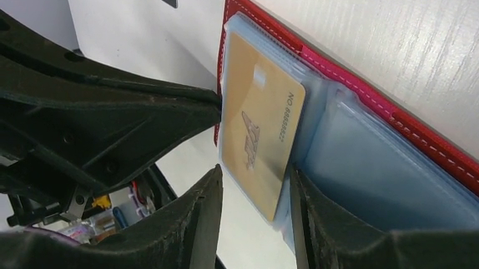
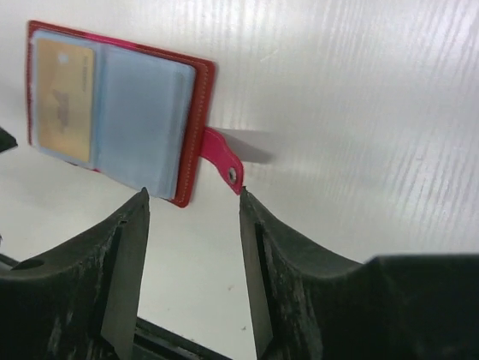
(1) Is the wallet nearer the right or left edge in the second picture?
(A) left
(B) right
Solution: (A)
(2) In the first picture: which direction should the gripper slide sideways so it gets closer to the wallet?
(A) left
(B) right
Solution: (B)
